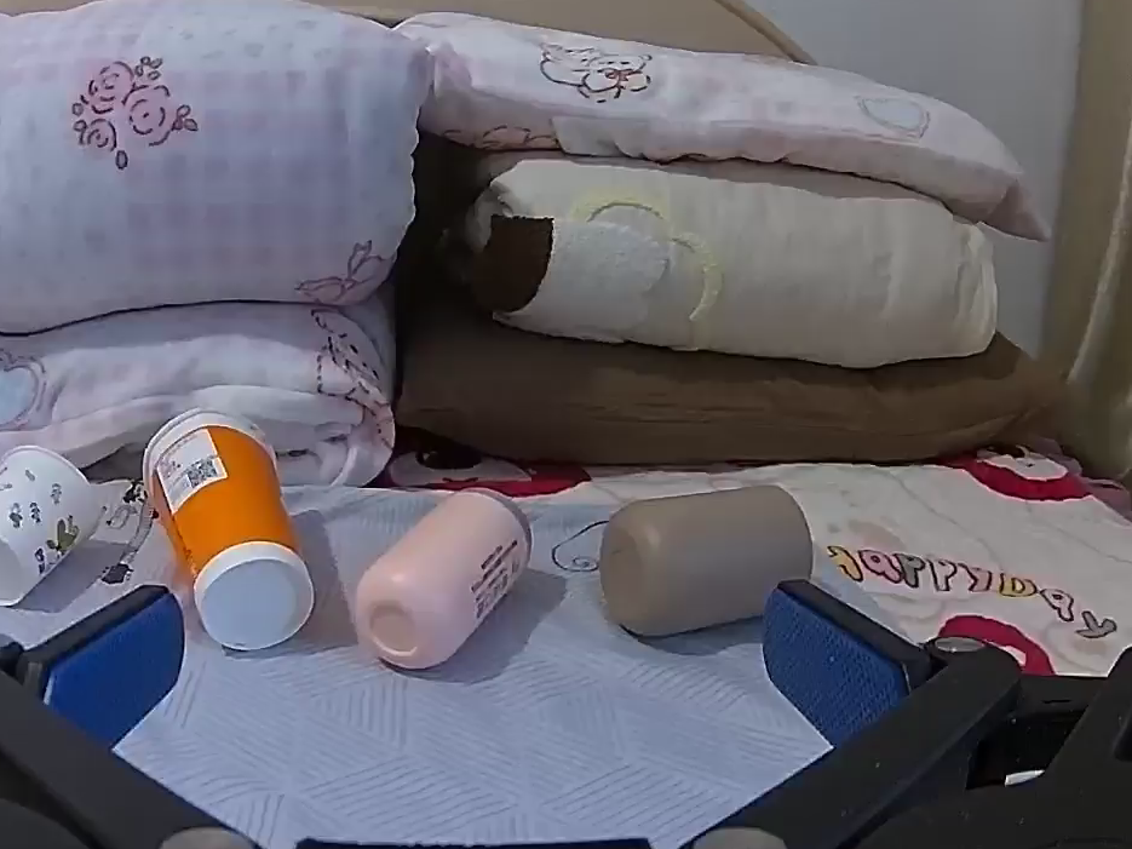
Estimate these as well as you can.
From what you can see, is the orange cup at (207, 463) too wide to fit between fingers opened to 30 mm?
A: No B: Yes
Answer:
B: Yes
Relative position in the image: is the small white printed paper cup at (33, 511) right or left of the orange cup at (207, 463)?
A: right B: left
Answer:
B: left
